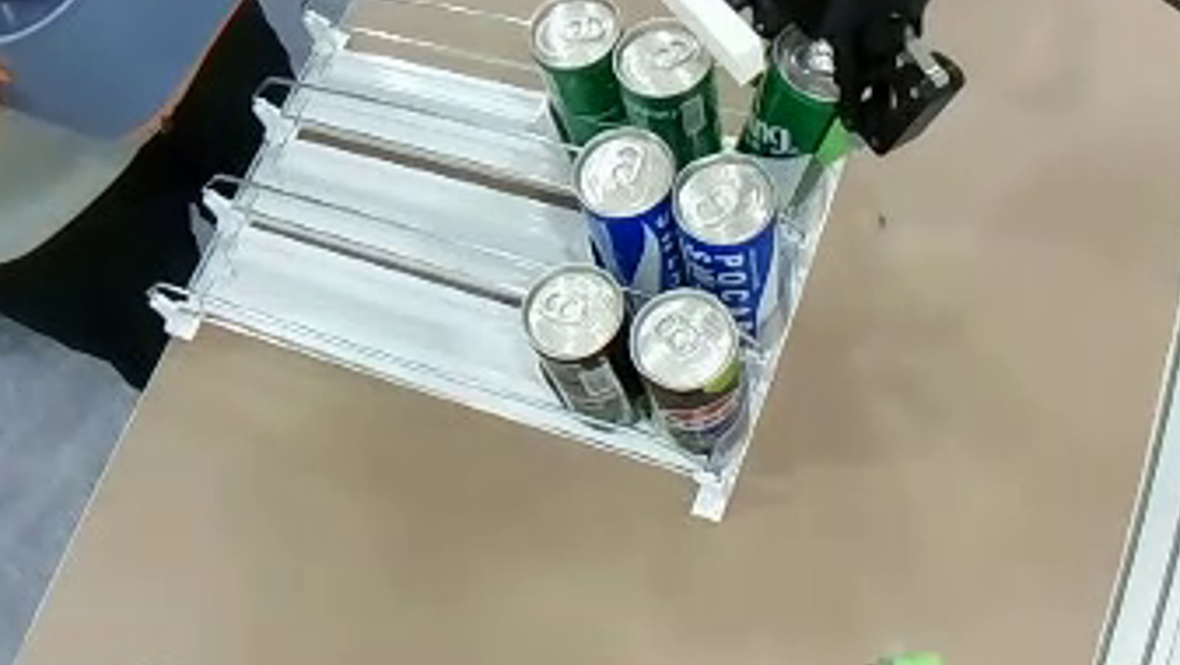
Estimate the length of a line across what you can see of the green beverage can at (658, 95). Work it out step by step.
Actual span ≈ 4.5 cm
Edges: (626, 101), (712, 87)
Span in the image = √((712 − 626)² + (101 − 87)²) = 87 px
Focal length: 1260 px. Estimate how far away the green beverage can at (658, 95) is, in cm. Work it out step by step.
Depth = focal length × actual span ÷ span in the image = 1260 × 4.5 ÷ 87 = 65.2 cm
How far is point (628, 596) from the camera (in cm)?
67.6
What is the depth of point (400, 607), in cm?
69.8
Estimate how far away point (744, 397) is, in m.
0.646
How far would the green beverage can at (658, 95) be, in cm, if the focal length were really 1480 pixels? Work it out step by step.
Depth = focal length × actual span ÷ span in the image = 1480 × 4.5 ÷ 87 = 76.6 cm
